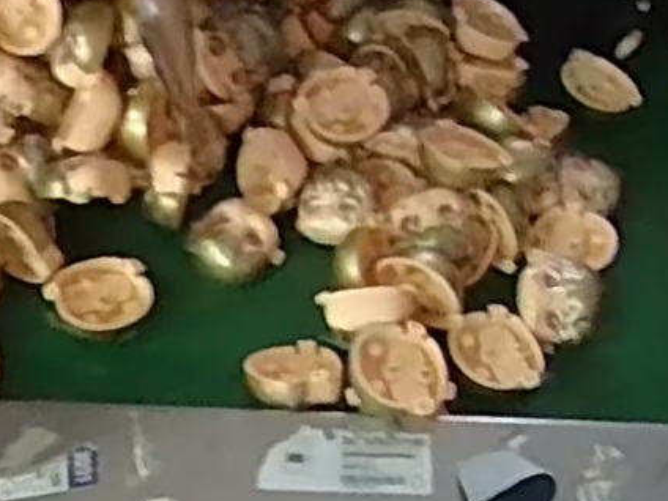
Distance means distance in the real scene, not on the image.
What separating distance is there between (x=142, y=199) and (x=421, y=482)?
22.4cm

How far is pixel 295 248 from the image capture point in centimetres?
58.1

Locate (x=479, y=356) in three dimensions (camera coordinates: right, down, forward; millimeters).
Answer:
(75, 55, 528)

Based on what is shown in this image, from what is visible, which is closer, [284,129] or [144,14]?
[144,14]

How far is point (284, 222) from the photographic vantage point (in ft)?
1.904

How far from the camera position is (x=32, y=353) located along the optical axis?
1.816 ft

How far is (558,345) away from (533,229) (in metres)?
0.079

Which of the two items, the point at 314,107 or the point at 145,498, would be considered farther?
the point at 314,107

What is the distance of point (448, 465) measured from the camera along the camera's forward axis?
1.556 ft

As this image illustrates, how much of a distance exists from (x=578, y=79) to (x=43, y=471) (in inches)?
16.14

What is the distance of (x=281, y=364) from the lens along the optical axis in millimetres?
522

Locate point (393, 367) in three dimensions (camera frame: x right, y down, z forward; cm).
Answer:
(2.9, 5.7, 50.1)

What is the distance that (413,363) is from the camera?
1.655ft

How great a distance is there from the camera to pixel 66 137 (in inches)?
22.12

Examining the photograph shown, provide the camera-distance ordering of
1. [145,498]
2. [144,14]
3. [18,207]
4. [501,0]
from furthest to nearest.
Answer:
[501,0]
[18,207]
[145,498]
[144,14]

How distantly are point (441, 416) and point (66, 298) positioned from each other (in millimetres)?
201

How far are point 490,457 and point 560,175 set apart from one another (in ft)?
0.605

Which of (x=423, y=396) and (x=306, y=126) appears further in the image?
(x=306, y=126)

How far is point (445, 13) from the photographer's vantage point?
62.3 centimetres

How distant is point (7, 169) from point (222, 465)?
0.209 metres

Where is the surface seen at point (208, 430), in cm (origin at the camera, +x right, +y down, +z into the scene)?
(-5.8, 8.4, 48.2)

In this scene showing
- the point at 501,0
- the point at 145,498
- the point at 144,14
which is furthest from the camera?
the point at 501,0

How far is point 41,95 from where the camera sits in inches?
22.38
